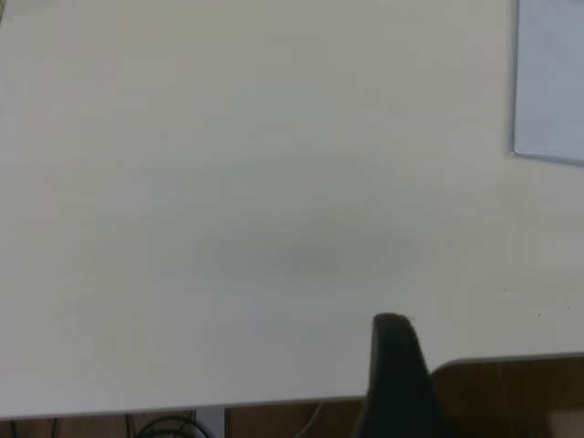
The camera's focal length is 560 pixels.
The vector from the spot at 404,365 to the bag seen at 551,82 has a length of 55.7 centimeters.
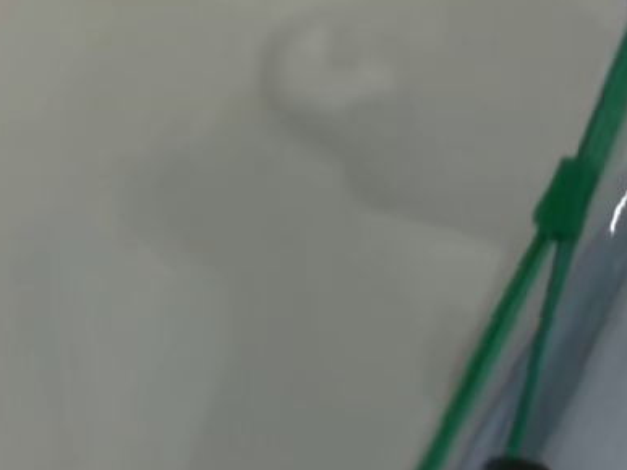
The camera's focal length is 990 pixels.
The vector from the spot at 161,172 to the spot at 449,226 has a length of 10.1 centimeters.
